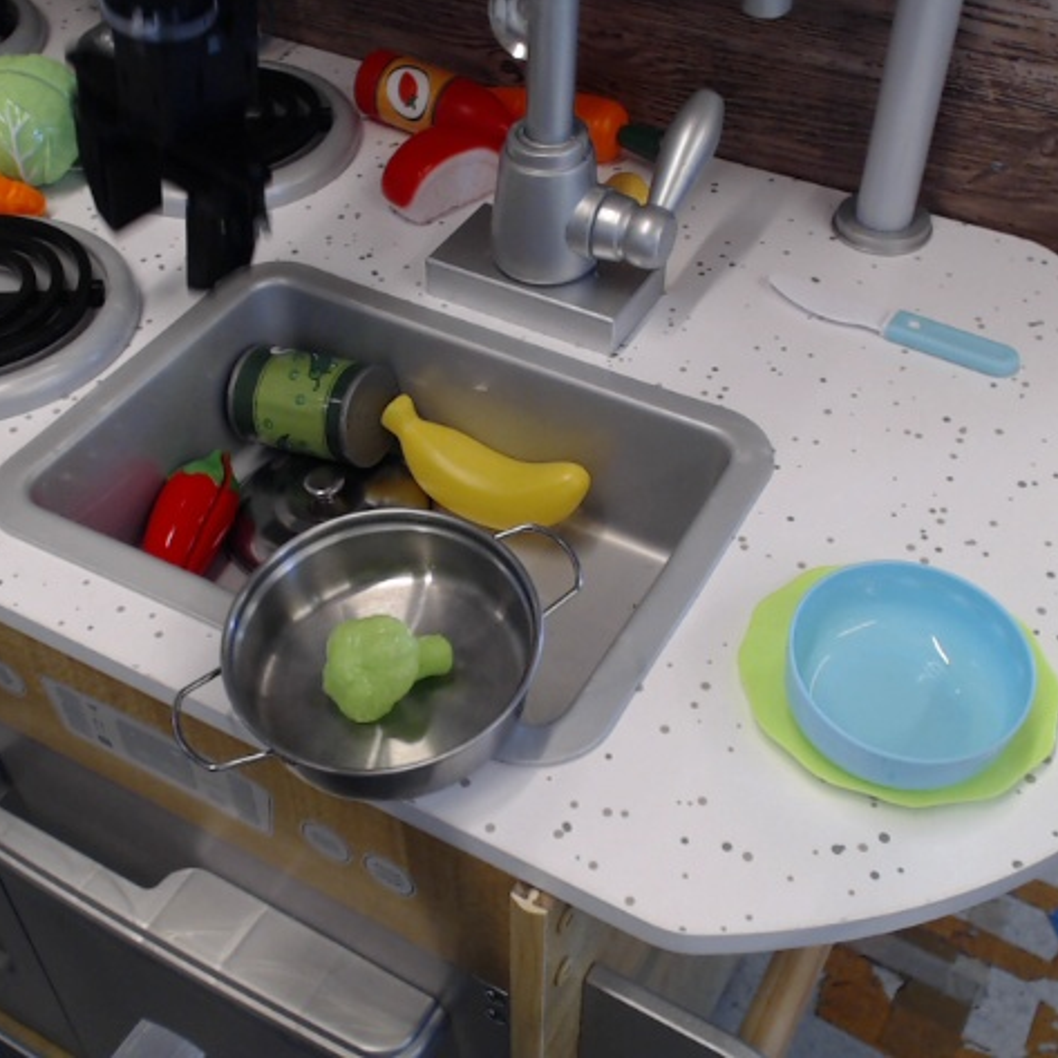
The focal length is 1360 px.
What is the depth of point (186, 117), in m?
0.494
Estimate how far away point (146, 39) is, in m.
0.459
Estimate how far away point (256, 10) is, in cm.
48.9
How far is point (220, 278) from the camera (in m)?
0.542
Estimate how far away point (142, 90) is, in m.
0.487
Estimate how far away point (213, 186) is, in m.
0.502
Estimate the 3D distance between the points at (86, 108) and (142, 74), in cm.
5.0
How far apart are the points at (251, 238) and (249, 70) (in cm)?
6.2
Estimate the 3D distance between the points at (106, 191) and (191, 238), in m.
0.054
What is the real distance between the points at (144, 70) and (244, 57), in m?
0.039
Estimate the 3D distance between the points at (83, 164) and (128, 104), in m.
0.049
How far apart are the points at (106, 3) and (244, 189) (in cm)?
7.6
